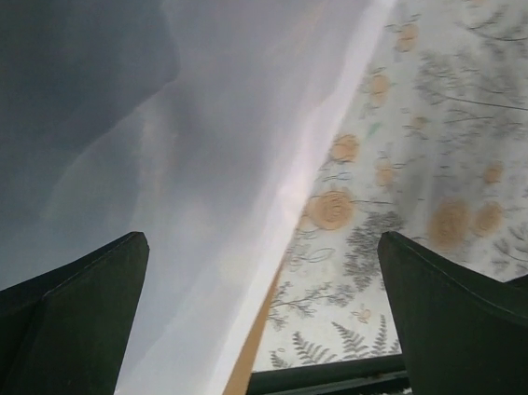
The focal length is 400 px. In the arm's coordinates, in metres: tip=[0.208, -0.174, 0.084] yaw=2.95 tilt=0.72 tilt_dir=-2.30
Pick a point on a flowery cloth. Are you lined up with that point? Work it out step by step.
Flowery cloth: at (456, 168)
Going straight down, the gripper lands at: (210, 187)
Error right in the picture ≈ 0.182 m
Error up in the picture ≈ -0.008 m, after correcting for the viewing angle (in raw pixels, the point is above the landing spot)
Picture right, in the arm's axes = (cos(yaw), sin(yaw)) = (cos(2.95), sin(2.95)) = (-0.982, 0.190)
Picture up, in the arm's axes = (-sin(yaw), cos(yaw)) = (-0.190, -0.982)
Move = error right * picture right + error up * picture up = 0.182 * (-0.982, 0.190) + (-0.008) * (-0.190, -0.982) = (-0.177, 0.042) m
New position = tip + move = (0.208, -0.174) + (-0.177, 0.042) = (0.031, -0.132) m
Length of the move = sqrt((-0.177)^2 + 0.042^2) = 0.182 m
Lined up (within 0.02 m)? 0.182 >= 0.02, so no
